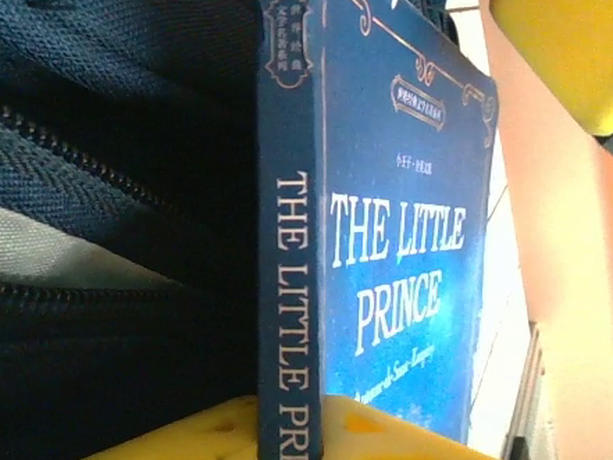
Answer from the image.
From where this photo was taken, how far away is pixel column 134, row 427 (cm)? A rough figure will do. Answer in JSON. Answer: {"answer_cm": 10}
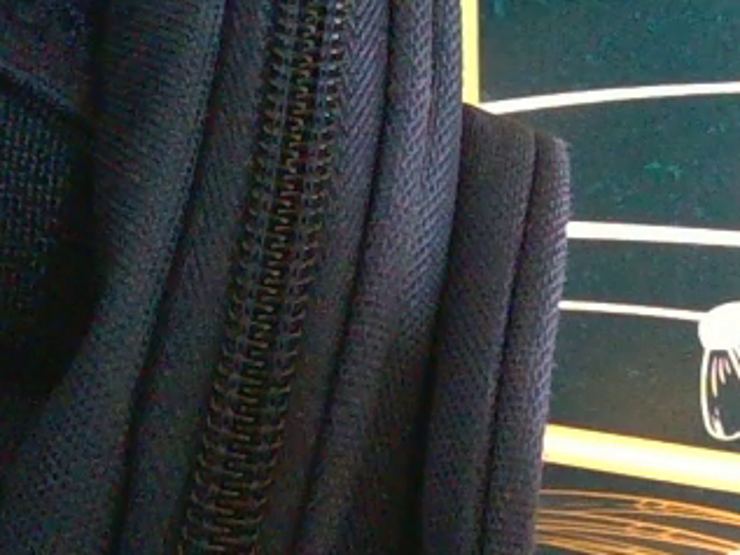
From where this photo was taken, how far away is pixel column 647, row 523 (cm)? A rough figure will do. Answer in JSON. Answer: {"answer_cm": 64}
